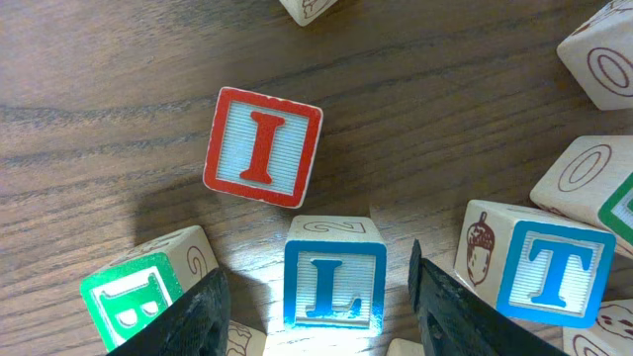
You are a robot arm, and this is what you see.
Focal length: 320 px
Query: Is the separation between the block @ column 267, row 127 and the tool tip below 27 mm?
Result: no
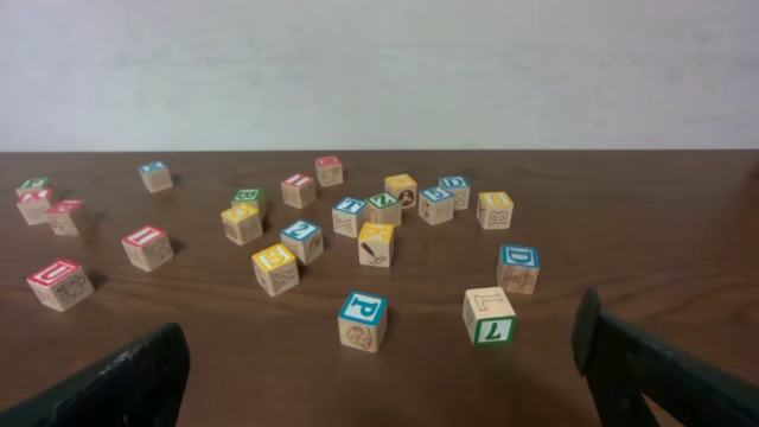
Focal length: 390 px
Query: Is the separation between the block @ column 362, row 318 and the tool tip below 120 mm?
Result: no
